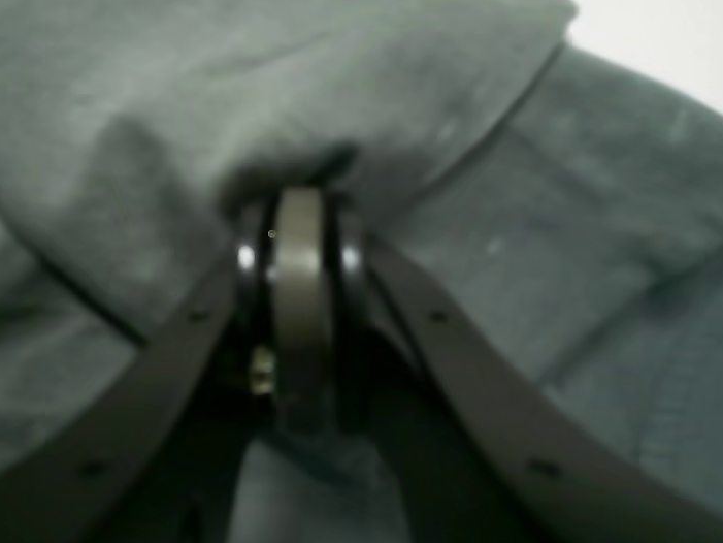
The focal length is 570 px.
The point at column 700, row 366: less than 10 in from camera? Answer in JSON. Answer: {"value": true}
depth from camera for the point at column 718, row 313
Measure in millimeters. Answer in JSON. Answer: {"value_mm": 159}
